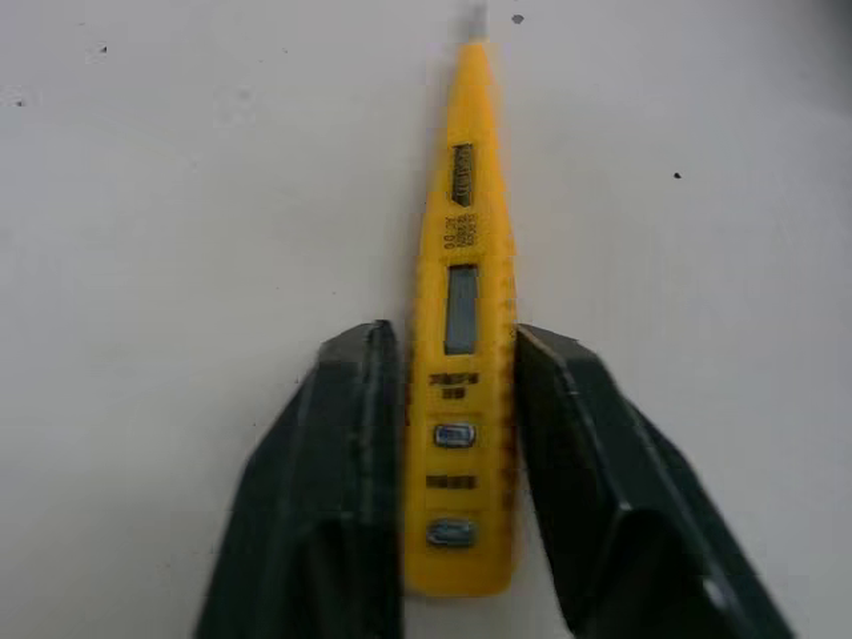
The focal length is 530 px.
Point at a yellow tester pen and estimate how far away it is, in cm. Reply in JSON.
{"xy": [462, 453], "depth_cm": 8.4}
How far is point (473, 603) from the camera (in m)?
0.09
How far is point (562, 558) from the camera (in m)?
0.07
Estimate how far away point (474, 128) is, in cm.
11.1
